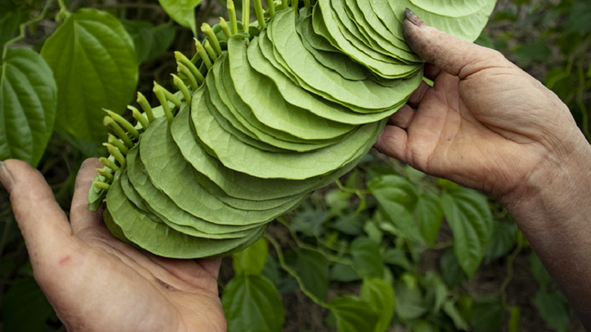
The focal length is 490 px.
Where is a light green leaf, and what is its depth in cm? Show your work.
Pixel: (91, 71)
Endpoints: (87, 139), (94, 9)
Size in the image = √((94 - 87)² + (139 - 9)²) = 130 px
Actual size ≈ 9.3 cm
Distance from the camera = focal length × actual size / size in the image = 490 × 9.3 / 130 = 35.1 cm
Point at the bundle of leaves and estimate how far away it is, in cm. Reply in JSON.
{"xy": [289, 90], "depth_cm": 30.4}
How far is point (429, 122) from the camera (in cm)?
40.5
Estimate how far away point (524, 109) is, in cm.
34.7
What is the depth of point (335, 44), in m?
0.310
